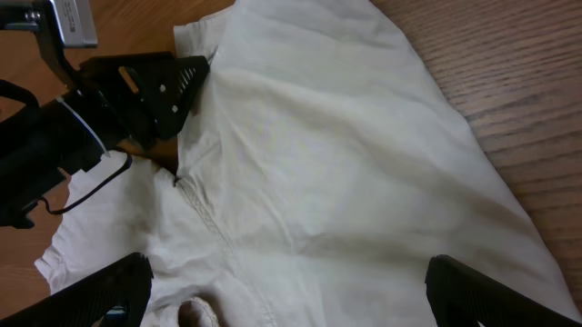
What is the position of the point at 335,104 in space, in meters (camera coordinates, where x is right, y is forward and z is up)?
(0.038, 0.240, 0.047)

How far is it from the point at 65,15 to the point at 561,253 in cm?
35.5

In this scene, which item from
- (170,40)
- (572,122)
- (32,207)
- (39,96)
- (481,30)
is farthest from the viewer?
(39,96)

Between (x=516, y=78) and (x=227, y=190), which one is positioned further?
(x=227, y=190)

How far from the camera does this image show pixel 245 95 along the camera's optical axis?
0.278m

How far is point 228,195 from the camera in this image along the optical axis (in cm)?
29.8

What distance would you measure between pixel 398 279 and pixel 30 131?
0.950ft

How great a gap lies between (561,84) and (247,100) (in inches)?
8.86

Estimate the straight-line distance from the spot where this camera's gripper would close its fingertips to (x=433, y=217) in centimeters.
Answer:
15.0

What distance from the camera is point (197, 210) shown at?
1.050ft

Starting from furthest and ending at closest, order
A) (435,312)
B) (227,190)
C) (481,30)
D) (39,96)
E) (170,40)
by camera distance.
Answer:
(39,96), (170,40), (227,190), (481,30), (435,312)

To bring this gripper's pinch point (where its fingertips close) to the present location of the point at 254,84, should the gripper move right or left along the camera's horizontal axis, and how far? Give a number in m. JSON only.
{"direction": "left", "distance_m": 0.031}

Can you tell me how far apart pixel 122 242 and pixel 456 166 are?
1.315ft

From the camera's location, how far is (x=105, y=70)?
0.233 meters

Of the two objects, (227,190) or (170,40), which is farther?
(170,40)

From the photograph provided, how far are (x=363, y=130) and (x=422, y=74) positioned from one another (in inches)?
2.23

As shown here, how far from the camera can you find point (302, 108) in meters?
0.253

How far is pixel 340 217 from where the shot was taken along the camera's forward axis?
0.239 m

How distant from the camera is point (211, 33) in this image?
31.1 centimetres

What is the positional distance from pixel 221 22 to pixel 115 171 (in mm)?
248

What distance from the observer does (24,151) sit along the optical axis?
0.683 feet

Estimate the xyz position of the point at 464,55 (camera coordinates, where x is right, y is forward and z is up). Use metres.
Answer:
(0.118, 0.196, 0.071)

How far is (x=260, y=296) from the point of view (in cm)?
27.8

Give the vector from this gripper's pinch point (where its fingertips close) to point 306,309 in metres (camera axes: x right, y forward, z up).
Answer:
(0.015, 0.160, -0.093)

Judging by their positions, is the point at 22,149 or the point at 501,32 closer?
the point at 501,32

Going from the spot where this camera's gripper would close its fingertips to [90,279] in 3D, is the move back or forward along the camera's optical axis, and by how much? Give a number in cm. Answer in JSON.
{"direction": "back", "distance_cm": 2.3}

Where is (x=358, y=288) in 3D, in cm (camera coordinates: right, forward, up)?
(5.5, 23.1, -9.9)
